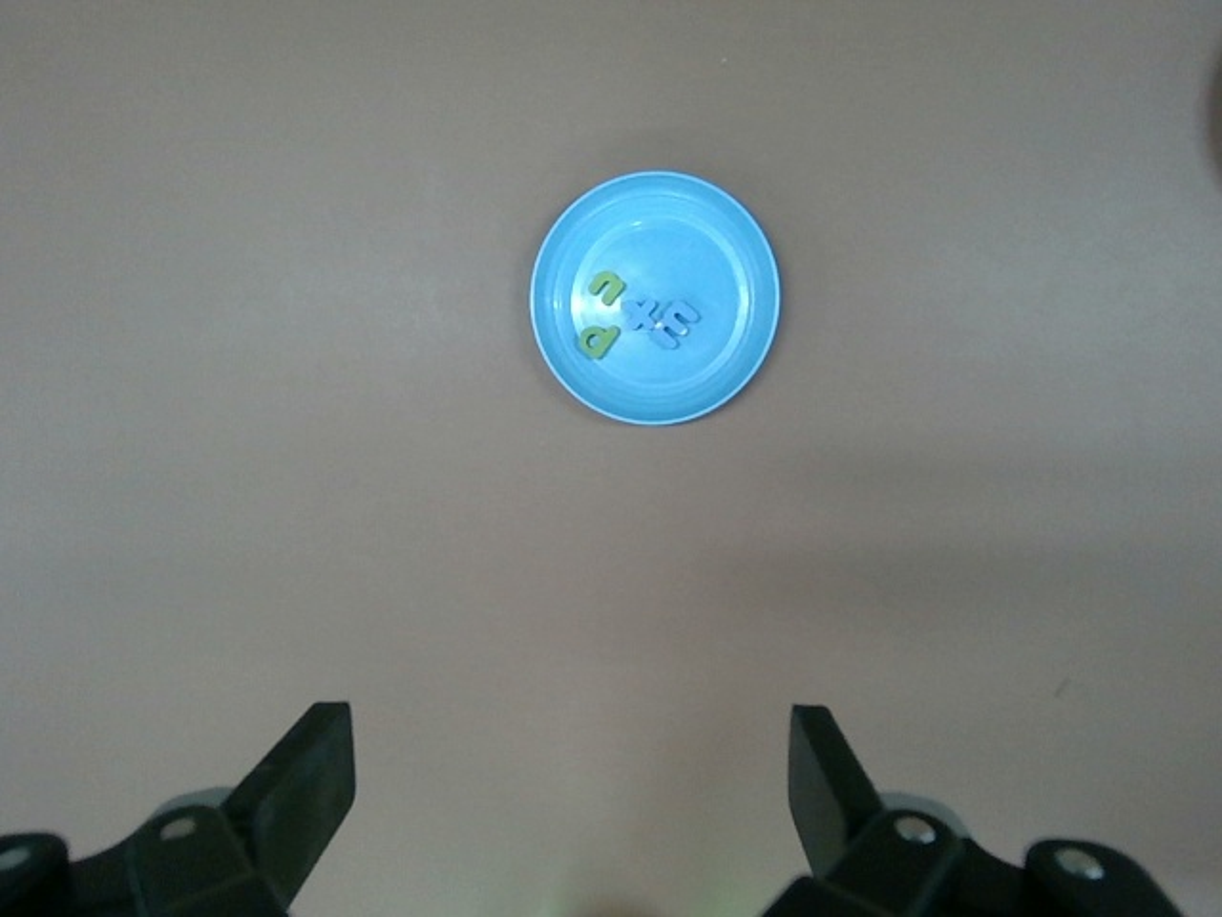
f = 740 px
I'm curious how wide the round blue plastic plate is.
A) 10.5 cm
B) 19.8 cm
B) 19.8 cm
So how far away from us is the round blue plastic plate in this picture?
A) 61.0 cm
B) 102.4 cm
A) 61.0 cm
